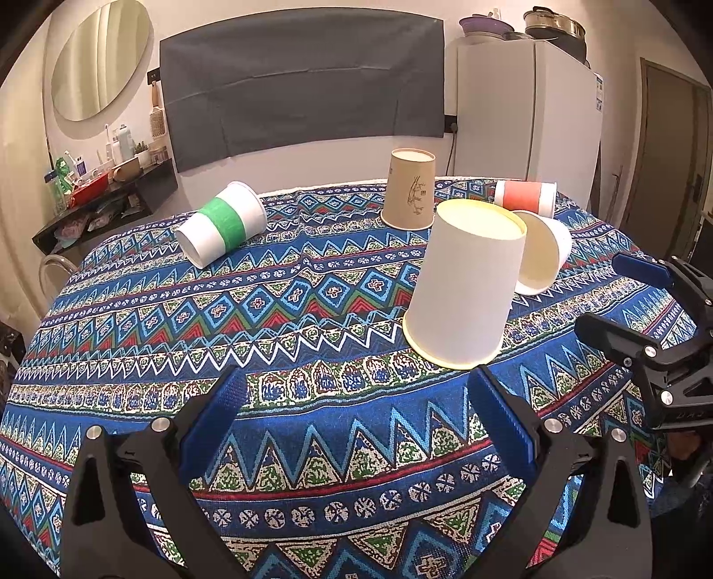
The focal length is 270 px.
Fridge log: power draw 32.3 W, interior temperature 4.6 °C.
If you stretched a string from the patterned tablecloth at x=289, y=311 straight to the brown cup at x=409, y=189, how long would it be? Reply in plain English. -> The vector from the patterned tablecloth at x=289, y=311 to the brown cup at x=409, y=189 has a length of 188 millimetres.
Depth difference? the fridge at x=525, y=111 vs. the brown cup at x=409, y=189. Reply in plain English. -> Along the optical axis, the fridge at x=525, y=111 lies beyond the brown cup at x=409, y=189 by 366 millimetres.
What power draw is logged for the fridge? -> 32.3 W
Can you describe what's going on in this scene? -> Several paper cups, some upside down and some on their sides, are spread over a table covered with a blue patterned cloth. Black gripper jaws with blue pads reach in from the bottom, and another gripper shows at the right edge. Behind the table are a dark rectangular panel on the wall, a round mirror, a cluttered shelf and a white fridge with pots on top.
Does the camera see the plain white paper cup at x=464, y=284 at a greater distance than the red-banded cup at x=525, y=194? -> Nope.
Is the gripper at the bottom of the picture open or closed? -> The gripper is open, with its two jaws spread well apart.
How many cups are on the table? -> Five cups.
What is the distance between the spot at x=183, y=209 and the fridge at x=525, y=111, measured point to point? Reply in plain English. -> The distance separating the spot at x=183, y=209 and the fridge at x=525, y=111 is roughly 1380 millimetres.
